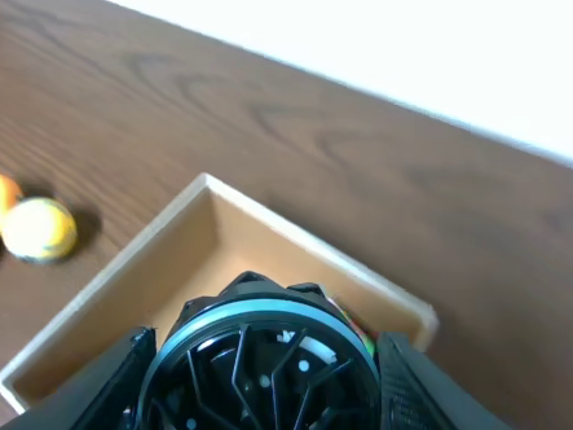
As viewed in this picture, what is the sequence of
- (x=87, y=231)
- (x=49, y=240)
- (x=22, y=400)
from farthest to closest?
(x=87, y=231) > (x=49, y=240) > (x=22, y=400)

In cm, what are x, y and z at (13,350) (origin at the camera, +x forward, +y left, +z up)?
(32.9, 22.4, -11.1)

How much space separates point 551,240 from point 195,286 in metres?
0.34

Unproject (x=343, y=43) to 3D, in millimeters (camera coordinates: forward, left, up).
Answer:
(485, -65, 198)

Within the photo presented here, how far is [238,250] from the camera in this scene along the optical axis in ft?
1.20

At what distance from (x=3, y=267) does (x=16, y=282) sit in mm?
23

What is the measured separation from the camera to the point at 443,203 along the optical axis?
428mm

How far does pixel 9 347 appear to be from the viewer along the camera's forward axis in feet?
1.08

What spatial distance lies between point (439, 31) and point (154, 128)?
1.040 ft

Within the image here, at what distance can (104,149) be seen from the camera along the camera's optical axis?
1.481ft

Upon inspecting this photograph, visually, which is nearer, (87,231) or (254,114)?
(87,231)

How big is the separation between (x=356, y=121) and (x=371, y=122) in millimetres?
18

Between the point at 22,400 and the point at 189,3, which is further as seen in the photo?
the point at 189,3

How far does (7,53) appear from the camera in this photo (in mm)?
542

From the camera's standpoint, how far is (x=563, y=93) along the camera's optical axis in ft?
1.34

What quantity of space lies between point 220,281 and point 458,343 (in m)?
0.20

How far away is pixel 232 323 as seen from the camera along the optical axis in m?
0.08

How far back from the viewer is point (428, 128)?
1.592 ft

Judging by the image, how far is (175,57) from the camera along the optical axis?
54.6 centimetres

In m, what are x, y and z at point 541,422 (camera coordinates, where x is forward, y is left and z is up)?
(0.321, -0.187, -0.153)

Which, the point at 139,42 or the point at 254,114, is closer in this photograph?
the point at 254,114

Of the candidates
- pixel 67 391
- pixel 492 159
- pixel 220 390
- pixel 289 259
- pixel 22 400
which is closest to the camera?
pixel 67 391

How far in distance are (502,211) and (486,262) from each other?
6.4 cm
